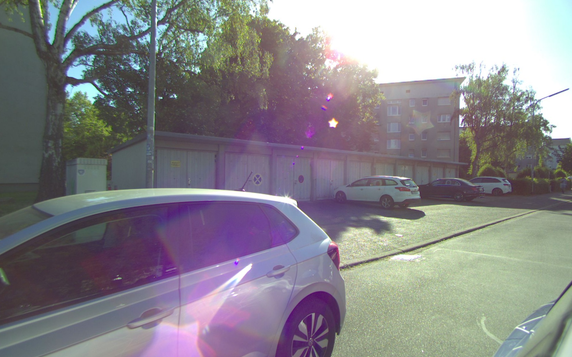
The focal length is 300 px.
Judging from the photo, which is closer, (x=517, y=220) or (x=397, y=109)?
(x=517, y=220)

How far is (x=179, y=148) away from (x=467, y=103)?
106 feet

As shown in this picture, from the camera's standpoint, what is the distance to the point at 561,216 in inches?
483

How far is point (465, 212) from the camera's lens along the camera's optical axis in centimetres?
1323

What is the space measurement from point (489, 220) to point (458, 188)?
9.19 metres

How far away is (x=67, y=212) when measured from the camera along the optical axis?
5.02ft

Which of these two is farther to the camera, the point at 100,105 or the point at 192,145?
the point at 100,105

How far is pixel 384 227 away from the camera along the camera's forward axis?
9031 mm

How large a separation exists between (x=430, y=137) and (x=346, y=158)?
118ft

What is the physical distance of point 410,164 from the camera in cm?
2336

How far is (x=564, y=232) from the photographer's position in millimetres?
8660

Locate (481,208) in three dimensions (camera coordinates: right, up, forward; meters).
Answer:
(9.52, -1.40, 14.93)

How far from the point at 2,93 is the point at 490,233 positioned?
2341cm

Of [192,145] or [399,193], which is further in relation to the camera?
[399,193]

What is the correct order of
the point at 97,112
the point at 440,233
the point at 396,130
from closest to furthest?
the point at 440,233, the point at 97,112, the point at 396,130

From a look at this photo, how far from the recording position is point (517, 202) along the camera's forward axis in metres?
18.9

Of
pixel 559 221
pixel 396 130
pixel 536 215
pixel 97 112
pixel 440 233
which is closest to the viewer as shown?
pixel 440 233

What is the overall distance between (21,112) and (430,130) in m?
49.3

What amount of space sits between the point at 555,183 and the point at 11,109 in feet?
155

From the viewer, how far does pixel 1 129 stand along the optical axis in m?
16.4

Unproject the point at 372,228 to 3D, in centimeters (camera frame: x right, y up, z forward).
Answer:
(249, -138, 880)

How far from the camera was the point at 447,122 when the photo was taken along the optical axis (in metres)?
47.6

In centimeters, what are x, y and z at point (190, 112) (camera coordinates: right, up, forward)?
(-550, 363, 1724)
